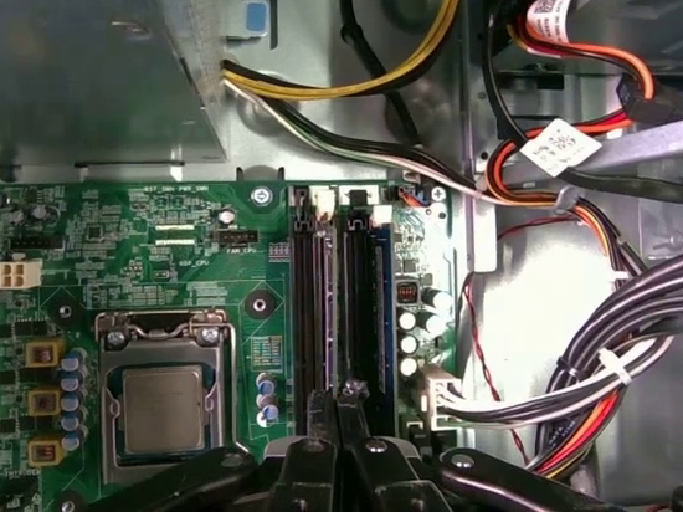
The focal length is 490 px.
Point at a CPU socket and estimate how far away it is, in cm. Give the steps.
Location: (163, 406)
Opposite edges: (102, 399), (235, 393)
Size in pixels = √((235 − 102)² + (399 − 393)²) = 133 px
Real size ≈ 5.0 cm
Distance = focal length × real size ÷ size in pixels = 490 × 5.0 ÷ 133 = 18.4 cm
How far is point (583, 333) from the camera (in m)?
0.164
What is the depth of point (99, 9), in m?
0.062
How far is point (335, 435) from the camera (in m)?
0.112
